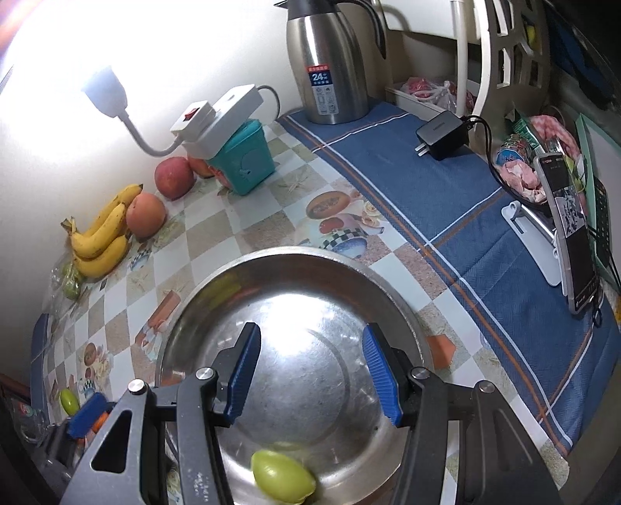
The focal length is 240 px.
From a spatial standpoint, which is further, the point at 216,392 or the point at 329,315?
the point at 329,315

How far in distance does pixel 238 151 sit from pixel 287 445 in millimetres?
309

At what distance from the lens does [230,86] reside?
326mm

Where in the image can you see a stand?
[531,247]

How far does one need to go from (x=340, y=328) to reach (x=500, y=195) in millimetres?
255

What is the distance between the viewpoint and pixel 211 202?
1.055ft

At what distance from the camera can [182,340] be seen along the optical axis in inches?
7.76

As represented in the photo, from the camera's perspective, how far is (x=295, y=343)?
0.20 metres

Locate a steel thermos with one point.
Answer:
(330, 62)

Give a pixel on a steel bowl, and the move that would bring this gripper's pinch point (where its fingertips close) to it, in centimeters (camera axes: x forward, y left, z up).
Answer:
(392, 295), offset (3.5, -5.9, 1.6)

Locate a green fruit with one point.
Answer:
(281, 476)

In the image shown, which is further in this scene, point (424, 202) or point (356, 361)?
point (424, 202)

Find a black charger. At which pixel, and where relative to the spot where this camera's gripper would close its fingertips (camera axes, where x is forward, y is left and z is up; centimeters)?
(443, 134), offset (10.5, -17.0, 20.6)

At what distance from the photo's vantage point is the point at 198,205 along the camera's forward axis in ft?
1.07

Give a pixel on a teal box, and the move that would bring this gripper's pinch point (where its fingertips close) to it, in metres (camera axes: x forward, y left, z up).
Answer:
[245,159], offset (0.141, 0.082, 0.171)

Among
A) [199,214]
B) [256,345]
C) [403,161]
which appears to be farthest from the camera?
[199,214]

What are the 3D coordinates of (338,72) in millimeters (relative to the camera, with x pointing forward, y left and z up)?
(282, -46, 309)

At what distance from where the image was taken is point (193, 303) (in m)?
0.20

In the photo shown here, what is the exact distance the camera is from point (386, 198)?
0.821 ft

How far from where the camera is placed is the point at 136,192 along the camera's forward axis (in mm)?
323

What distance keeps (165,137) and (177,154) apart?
0.04 m

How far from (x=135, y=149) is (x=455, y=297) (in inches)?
20.84

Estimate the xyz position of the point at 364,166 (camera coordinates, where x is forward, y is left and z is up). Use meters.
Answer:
(0.285, -0.072, 0.132)
